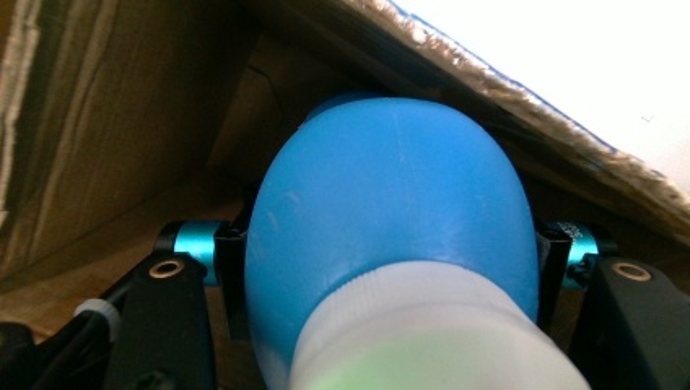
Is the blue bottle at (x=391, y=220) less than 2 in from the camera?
No.
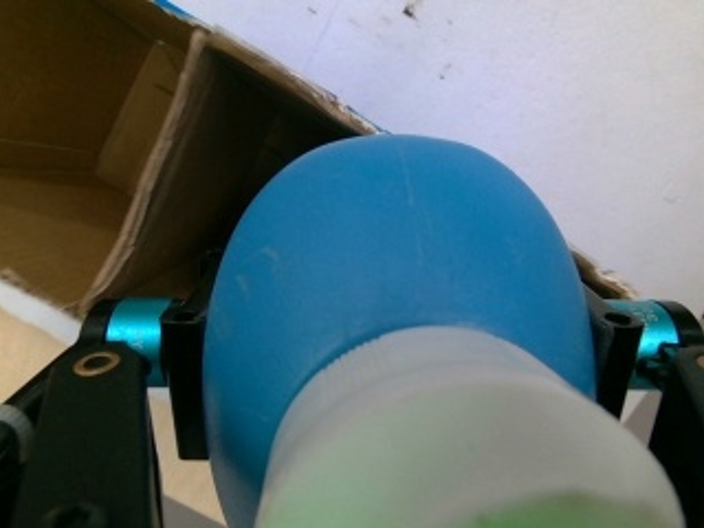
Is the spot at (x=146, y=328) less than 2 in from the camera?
No.
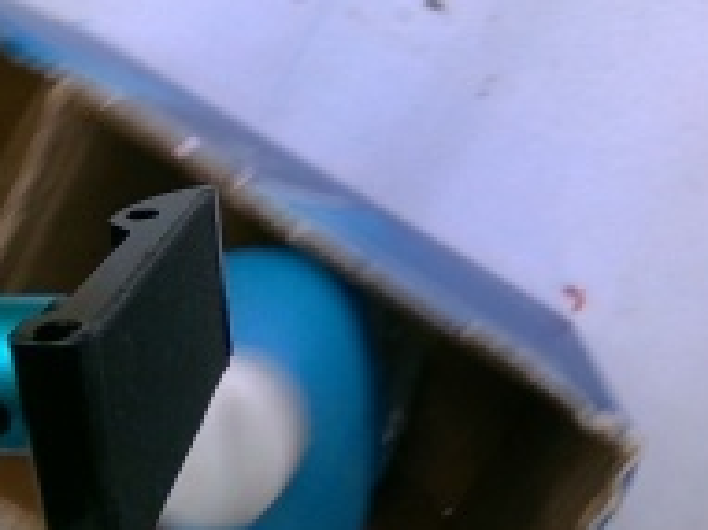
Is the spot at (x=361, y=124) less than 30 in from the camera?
Yes.
